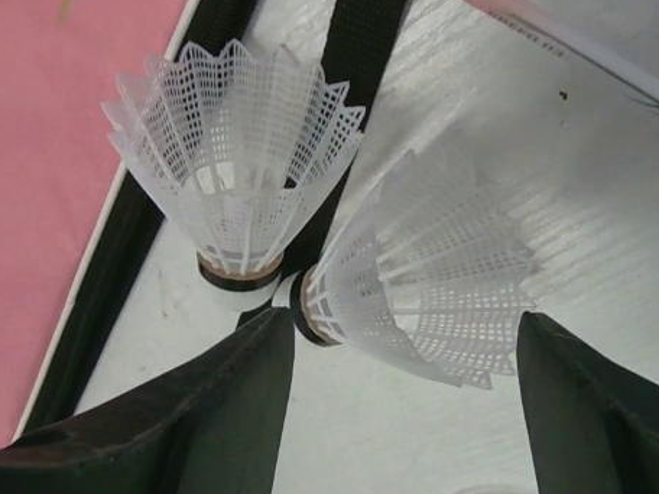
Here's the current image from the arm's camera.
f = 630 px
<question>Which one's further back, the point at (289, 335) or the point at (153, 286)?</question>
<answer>the point at (153, 286)</answer>
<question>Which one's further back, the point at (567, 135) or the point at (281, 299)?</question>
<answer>the point at (281, 299)</answer>
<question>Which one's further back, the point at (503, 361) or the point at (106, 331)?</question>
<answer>the point at (106, 331)</answer>
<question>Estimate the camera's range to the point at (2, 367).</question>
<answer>around 27.8 centimeters</answer>
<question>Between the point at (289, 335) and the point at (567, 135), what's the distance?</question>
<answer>around 9.0 centimeters</answer>
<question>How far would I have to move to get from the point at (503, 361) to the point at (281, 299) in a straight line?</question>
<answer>around 7.3 centimeters</answer>
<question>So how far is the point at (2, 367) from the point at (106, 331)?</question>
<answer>around 5.1 centimeters</answer>
